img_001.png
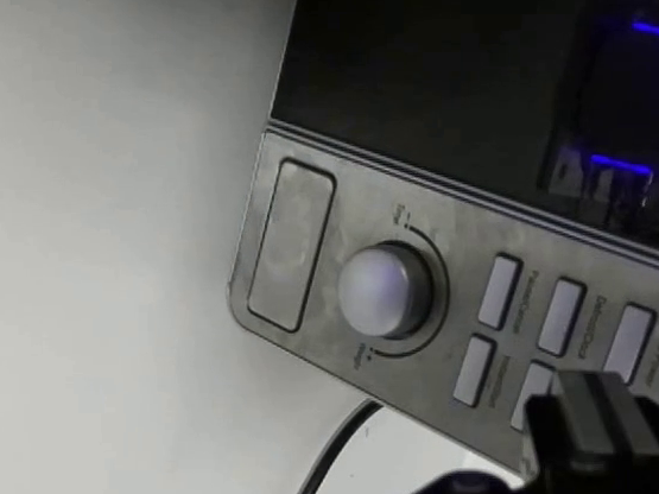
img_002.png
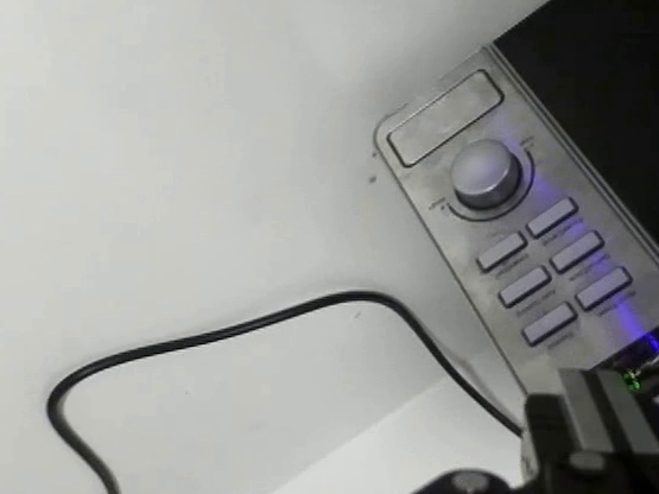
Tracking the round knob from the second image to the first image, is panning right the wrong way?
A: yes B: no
A
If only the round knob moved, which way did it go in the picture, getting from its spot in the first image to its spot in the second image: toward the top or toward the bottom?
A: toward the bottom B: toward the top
B
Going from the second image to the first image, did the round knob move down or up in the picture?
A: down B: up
A
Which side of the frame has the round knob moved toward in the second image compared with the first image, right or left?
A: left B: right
B
